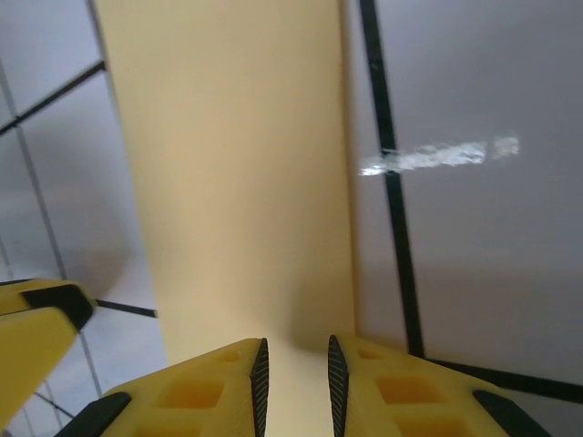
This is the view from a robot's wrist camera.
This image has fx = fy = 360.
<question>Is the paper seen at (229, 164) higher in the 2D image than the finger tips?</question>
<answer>yes</answer>
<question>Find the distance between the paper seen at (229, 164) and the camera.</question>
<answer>106mm</answer>
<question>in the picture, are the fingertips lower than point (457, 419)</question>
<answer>no</answer>
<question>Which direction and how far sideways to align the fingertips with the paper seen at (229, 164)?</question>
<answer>20mm to the left</answer>
